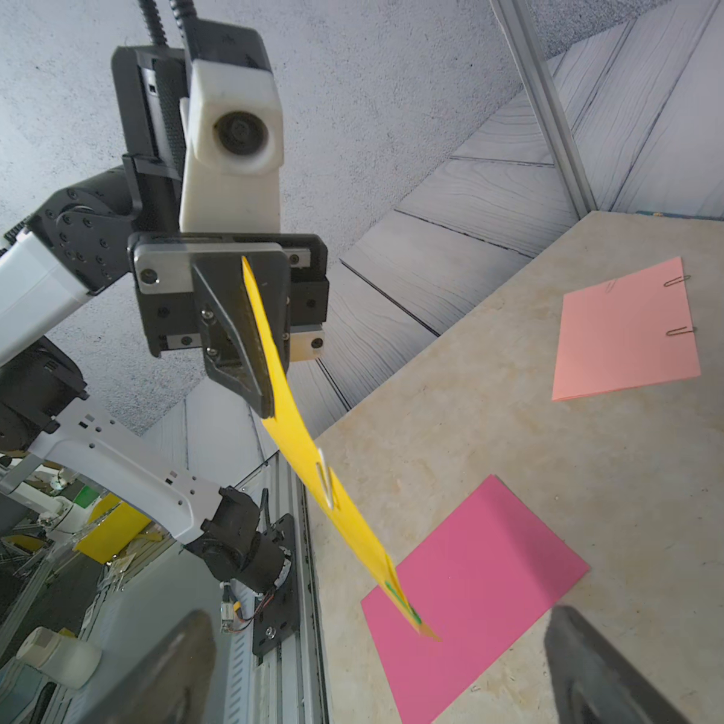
The pink sheet located at column 492, row 569 sits on which side of the fingers, left or right? Reply in plain English.
Answer:
Measured against the claw, the pink sheet located at column 492, row 569 lies right.
How far should I advance the hand so its fingertips are level with the pink sheet located at column 492, row 569 in meters? Reply in plain English.
Answer:
Along the gripper's pointing direction, the pink sheet located at column 492, row 569 lies ahead of the fingertips by 0.217 m.
